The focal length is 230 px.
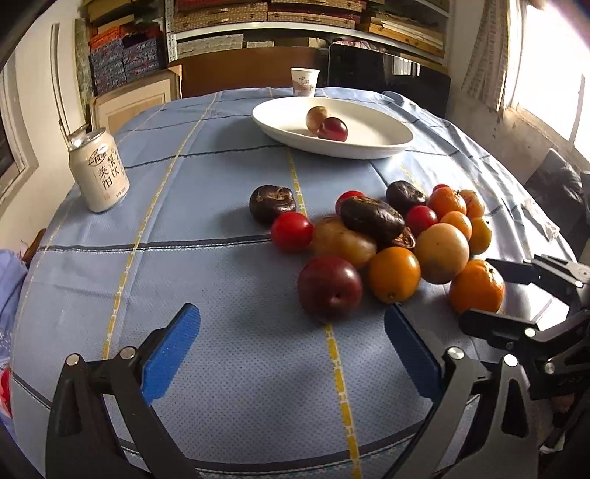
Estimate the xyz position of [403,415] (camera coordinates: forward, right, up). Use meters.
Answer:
(0.088, 0.062, -0.097)

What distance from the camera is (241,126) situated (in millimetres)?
351

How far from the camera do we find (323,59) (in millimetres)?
1008

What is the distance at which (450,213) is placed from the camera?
0.17 m

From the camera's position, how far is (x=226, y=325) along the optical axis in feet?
0.44

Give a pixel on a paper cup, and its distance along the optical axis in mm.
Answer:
(304, 82), 462 mm

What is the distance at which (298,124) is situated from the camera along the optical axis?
354 millimetres

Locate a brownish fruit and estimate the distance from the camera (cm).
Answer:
[317,118], 28.4 cm

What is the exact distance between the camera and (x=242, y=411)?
3.81 inches

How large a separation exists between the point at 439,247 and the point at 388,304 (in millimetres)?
54

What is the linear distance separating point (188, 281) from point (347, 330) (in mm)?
118

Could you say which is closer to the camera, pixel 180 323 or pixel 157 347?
pixel 157 347

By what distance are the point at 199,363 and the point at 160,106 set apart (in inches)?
27.38

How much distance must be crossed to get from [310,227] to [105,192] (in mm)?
232

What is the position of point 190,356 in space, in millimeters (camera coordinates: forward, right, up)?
(117, -62, -69)

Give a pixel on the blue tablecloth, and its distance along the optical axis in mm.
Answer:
(221, 287), 153 mm

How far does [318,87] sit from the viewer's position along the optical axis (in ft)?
3.76

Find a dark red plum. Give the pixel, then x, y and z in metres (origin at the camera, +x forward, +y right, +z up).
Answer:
(329, 288), at (0.122, 0.021, -0.025)

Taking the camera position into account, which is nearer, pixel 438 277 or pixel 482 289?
pixel 482 289

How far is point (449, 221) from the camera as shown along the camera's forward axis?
0.17m

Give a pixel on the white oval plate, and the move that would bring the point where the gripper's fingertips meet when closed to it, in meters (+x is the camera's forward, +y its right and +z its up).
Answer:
(372, 146), offset (0.099, 0.092, 0.145)

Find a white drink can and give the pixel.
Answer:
[99,170]
